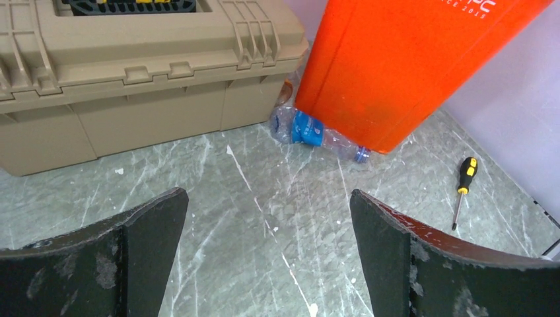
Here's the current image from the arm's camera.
Operator: Would the part of the tan toolbox seen at (121,82) survive a crop that discards the right half of the image?
Options: yes | no
Robot: yes
Operator: Turn this picture through a full turn: is the tan toolbox seen at (121,82) then on the left or right of it?
Options: right | left
Robot: left
